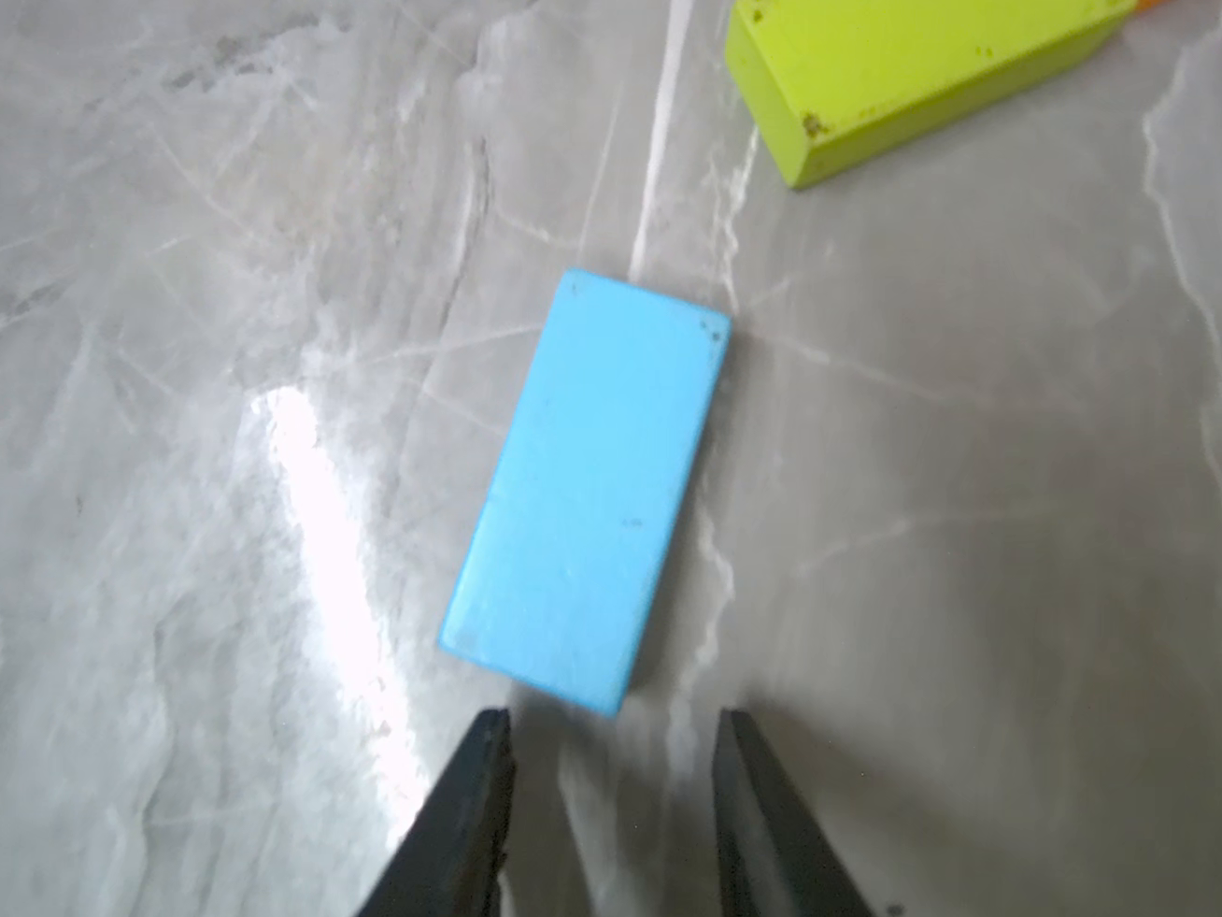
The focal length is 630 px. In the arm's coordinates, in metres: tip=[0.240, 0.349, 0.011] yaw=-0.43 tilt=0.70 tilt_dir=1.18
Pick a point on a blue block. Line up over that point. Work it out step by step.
Blue block: pixel (557, 583)
Where the gripper would land: (615, 740)
Error right in the picture ≈ -0.008 m
Error up in the picture ≈ 0.023 m
Picture right, in the arm's axes = (cos(yaw), sin(yaw)) = (cos(-0.43), sin(-0.43)) = (0.909, -0.417)
Picture up, in the arm's axes = (-sin(yaw), cos(yaw)) = (0.417, 0.909)
Move = error right × picture right + error up × picture up = -0.008 × (0.909, -0.417) + 0.023 × (0.417, 0.909) = (0.002, 0.024) m
Goal = tip + move = (0.240, 0.349) + (0.002, 0.024) = (0.242, 0.373) m
Distance to move = √(0.002² + 0.024²) = 0.024 m
Lined up to begin with (within 0.02 m)? 0.024 ≥ 0.02, so no
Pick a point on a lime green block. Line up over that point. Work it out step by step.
Lime green block: pixel (962, 7)
Where the gripper would land: (615, 740)
Error right in the picture ≈ 0.058 m
Error up in the picture ≈ 0.110 m
Picture right, in the arm's axes = (cos(yaw), sin(yaw)) = (cos(-0.43), sin(-0.43)) = (0.909, -0.417)
Picture up, in the arm's axes = (-sin(yaw), cos(yaw)) = (0.417, 0.909)
Move = error right × picture right + error up × picture up = 0.058 × (0.909, -0.417) + 0.110 × (0.417, 0.909) = (0.099, 0.076) m
Goal = tip + move = (0.240, 0.349) + (0.099, 0.076) = (0.339, 0.425) m
Distance to move = √(0.099² + 0.076²) = 0.125 m
Lined up to begin with (within 0.02 m)? 0.125 ≥ 0.02, so no
